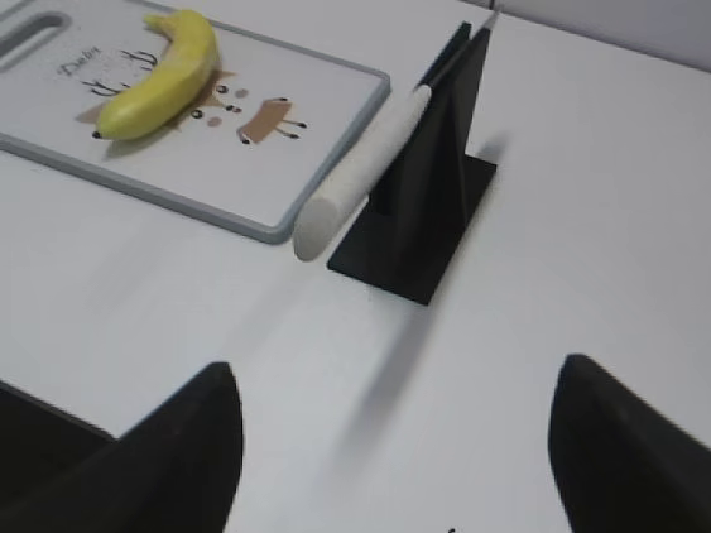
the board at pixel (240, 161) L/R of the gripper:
left
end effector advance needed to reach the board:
38 cm
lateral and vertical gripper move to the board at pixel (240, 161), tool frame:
left by 12 cm, down by 4 cm
